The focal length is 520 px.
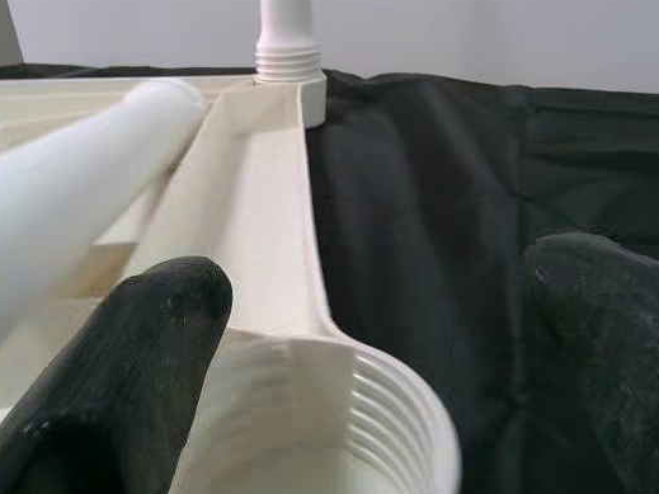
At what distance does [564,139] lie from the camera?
1.133 feet

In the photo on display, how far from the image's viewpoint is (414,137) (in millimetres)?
337

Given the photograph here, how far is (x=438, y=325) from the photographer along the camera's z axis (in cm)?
17.6

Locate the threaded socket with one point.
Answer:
(346, 440)

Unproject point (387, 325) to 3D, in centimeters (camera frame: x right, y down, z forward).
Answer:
(2.0, 2.7, 17.7)

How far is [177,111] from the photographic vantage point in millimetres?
251

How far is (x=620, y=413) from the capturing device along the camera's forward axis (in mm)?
72

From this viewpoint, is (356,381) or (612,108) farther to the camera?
(612,108)

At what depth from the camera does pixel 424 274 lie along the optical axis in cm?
20.5

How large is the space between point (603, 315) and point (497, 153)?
26.3cm

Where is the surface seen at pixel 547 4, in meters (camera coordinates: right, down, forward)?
(0.205, -0.228, 0.466)

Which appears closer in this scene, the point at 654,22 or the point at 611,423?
the point at 611,423

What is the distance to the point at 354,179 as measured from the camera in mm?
286

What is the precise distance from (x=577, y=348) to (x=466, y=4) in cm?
49.2

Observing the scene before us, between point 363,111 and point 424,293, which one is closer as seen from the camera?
point 424,293

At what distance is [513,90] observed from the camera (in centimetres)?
42.2

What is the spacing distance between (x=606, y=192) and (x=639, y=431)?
0.24 meters

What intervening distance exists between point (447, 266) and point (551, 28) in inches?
14.81
